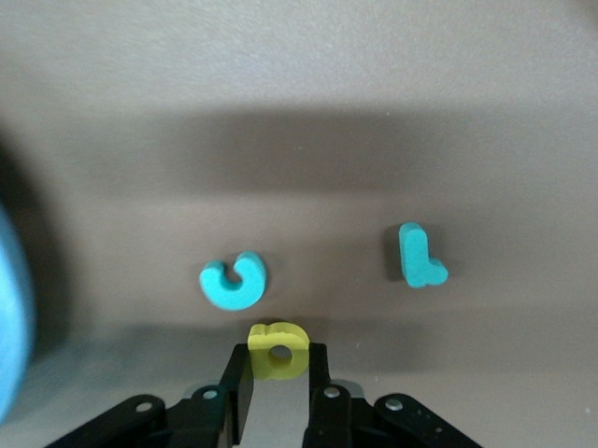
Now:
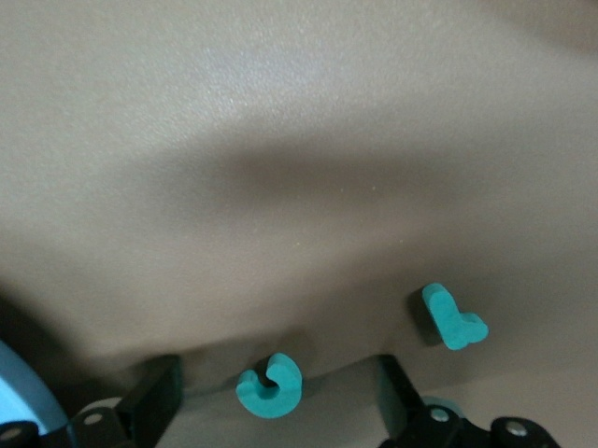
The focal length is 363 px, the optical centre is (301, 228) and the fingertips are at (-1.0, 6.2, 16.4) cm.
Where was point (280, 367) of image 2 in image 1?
[248, 263]
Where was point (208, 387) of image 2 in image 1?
[173, 269]
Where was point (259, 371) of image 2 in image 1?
[227, 263]
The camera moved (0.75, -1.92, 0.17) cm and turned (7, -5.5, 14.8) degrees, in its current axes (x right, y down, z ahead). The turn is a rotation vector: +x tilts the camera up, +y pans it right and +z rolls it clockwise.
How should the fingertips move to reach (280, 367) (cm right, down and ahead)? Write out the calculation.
Same point in image 1: (248, 263)
Lens distortion: small
Corrected for the turn = (248, 263) rotated by (-7, 5.5, -14.8) degrees = (299, 316)
Shift in y = 316 - 367 = -51 px
Pixels from centre = 316 - 228 = 88 px
Depth = (focal length * move down - pixels from centre * move ahead) / shift = (363 * (-1.92) - 88 * 0.17) / (-51) = (-696.96 - 14.96) / (-51) = -711.92 / (-51) = 14.0 cm
Right of the camera = (x - centre x) * depth / focal length = (280 - 301) * 14.0 / 363 = -0.8 cm
Down from the camera = (y - centre y) * depth / focal length = (367 - 228) * 14.0 / 363 = 5.4 cm
Offset = (right, down, depth) - fingertips = (-0.8, 5.4, 14.0) - (-1.0, 6.2, 16.4) = (0.2, -0.8, -2.4) cm
Would closing now pinch that exact spot? maybe
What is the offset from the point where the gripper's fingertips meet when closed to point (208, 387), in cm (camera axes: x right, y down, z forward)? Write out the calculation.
Same point in image 1: (173, 269)
Lens distortion: small
Corrected for the turn = (173, 269) rotated by (-7, 5.5, -14.8) degrees = (228, 340)
Shift in y = 340 - 387 = -47 px
Pixels from centre = 340 - 228 = 112 px
Depth = (focal length * move down - pixels from centre * move ahead) / shift = (363 * (-1.92) - 112 * 0.17) / (-47) = (-696.96 - 19.04) / (-47) = -716 / (-47) = 15.2 cm
Right of the camera = (x - centre x) * depth / focal length = (208 - 301) * 15.2 / 363 = -3.9 cm
Down from the camera = (y - centre y) * depth / focal length = (387 - 228) * 15.2 / 363 = 6.7 cm
Offset = (right, down, depth) - fingertips = (-3.9, 6.7, 15.2) - (-1.0, 6.2, 16.4) = (-2.9, 0.5, -1.2) cm
Would closing now pinch that exact spot? maybe
